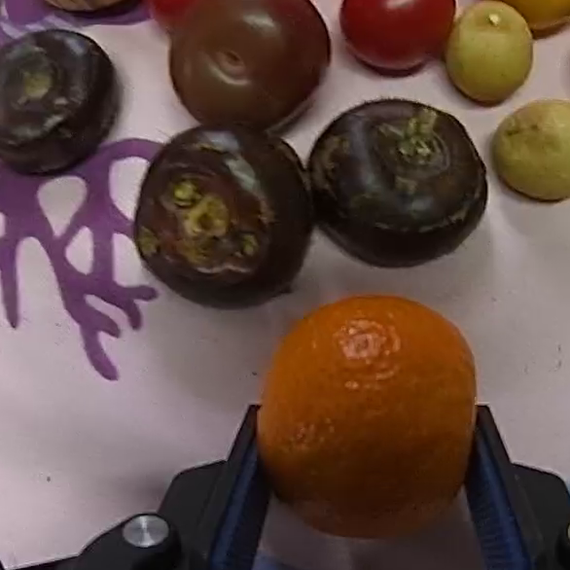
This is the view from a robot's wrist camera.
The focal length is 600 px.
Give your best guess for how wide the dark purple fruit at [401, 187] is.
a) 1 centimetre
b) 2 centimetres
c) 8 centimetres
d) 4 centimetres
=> d)
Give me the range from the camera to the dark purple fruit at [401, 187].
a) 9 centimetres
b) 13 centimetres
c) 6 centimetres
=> b)
